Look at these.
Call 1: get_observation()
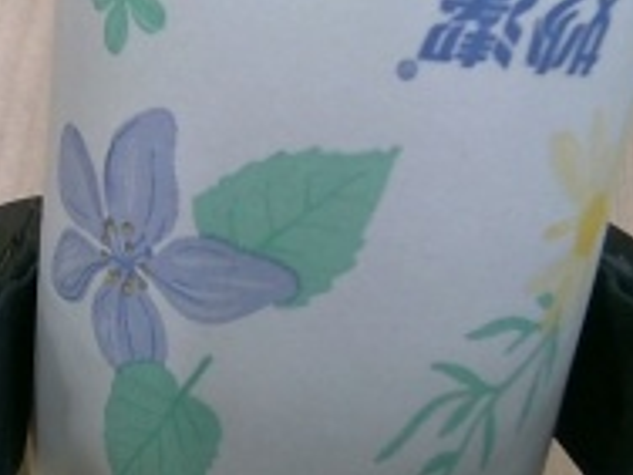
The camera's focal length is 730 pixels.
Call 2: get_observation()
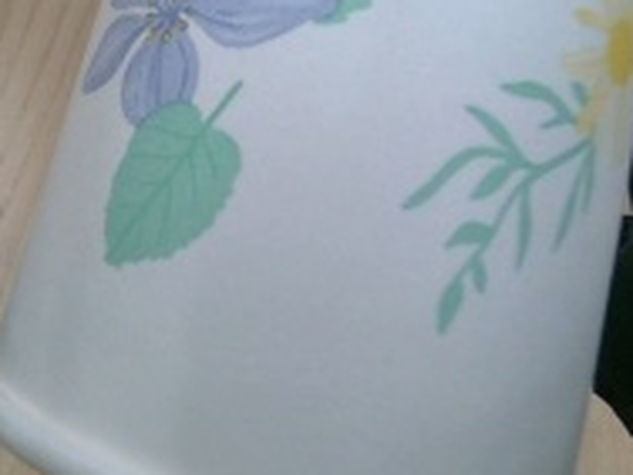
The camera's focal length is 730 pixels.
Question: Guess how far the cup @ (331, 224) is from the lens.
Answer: 5.2 cm.

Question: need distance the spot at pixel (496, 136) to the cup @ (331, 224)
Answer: Just about 1.4 cm.

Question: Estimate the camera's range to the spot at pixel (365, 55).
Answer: Around 5.3 cm.

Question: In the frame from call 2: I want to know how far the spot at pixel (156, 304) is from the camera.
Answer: Roughly 5.2 cm.

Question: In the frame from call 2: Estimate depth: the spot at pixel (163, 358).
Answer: Depth: 5.1 cm.

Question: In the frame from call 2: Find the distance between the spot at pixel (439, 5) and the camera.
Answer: 5.4 cm, roughly.

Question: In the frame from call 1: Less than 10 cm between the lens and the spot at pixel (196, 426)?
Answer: yes

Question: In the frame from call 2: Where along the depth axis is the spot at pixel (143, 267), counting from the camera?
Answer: 5.3 cm or so.

